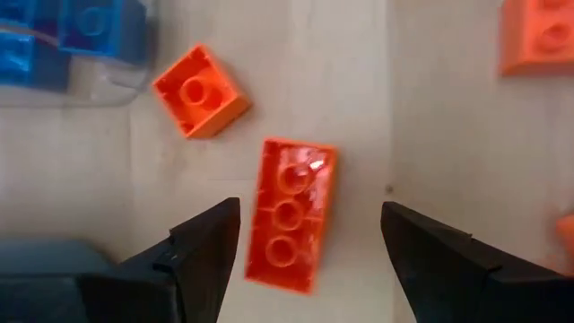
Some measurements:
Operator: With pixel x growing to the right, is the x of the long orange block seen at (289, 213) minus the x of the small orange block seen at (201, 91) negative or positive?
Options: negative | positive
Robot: positive
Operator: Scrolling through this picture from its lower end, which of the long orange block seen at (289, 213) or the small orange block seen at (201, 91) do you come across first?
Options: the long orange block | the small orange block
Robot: the long orange block
